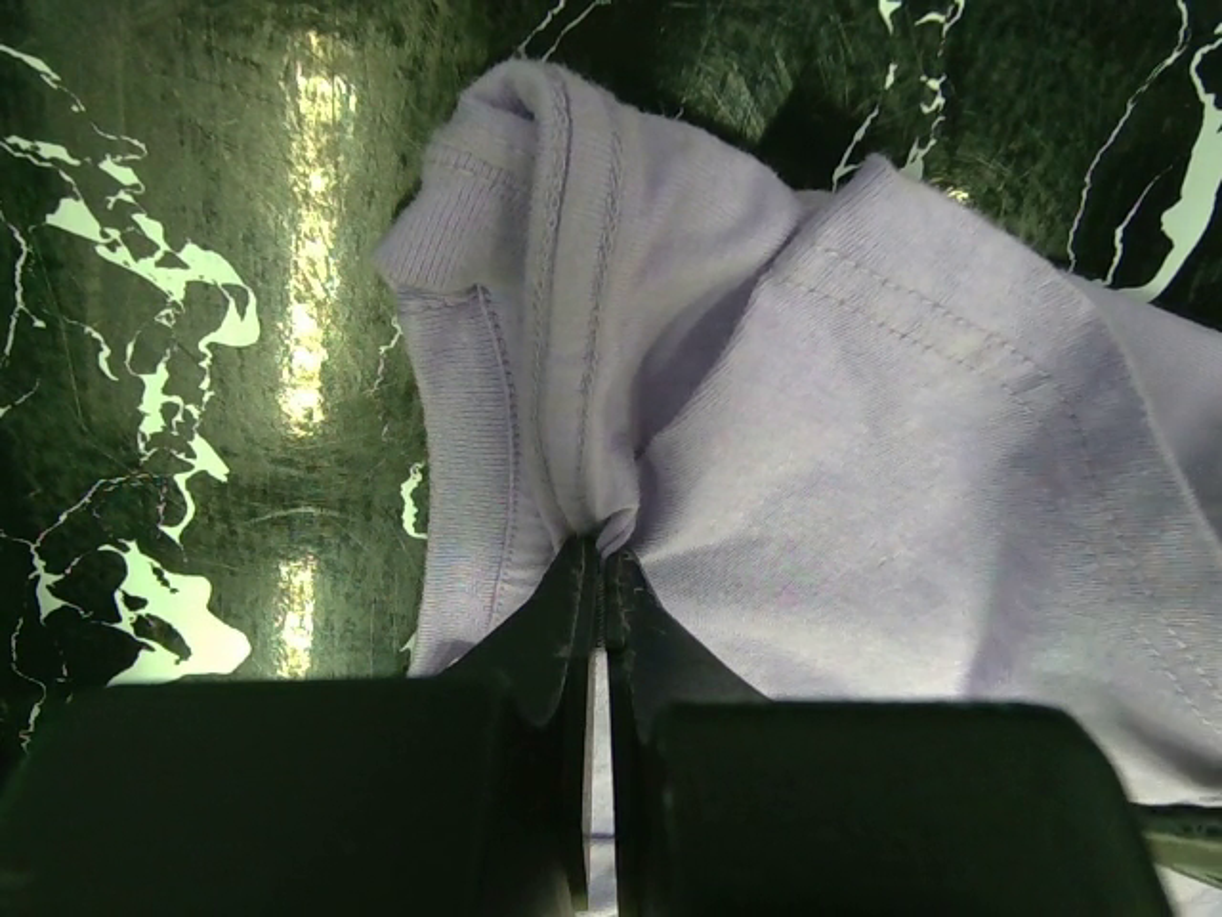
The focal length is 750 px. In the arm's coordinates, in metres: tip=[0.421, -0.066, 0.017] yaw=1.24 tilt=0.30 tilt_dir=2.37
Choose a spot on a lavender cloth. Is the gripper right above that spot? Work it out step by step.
Lavender cloth: at (898, 457)
Spot straight below the gripper: (601, 545)
Offset right in the picture ≈ 0.054 m
Offset up in the picture ≈ 0.026 m
Picture right, in the arm's axes = (cos(yaw), sin(yaw)) = (cos(1.24), sin(1.24)) = (0.325, 0.946)
Picture up, in the arm's axes = (-sin(yaw), cos(yaw)) = (-0.946, 0.325)
Move = offset right · picture right + offset up · picture up = 0.054 · (0.325, 0.946) + 0.026 · (-0.946, 0.325) = (-0.007, 0.060) m
Goal = tip + move = (0.421, -0.066) + (-0.007, 0.060) = (0.414, -0.006) m
Length of the move = √((-0.007)² + 0.060²) = 0.060 m
Lined up (within 0.02 m)? 0.060 ≥ 0.02, so no
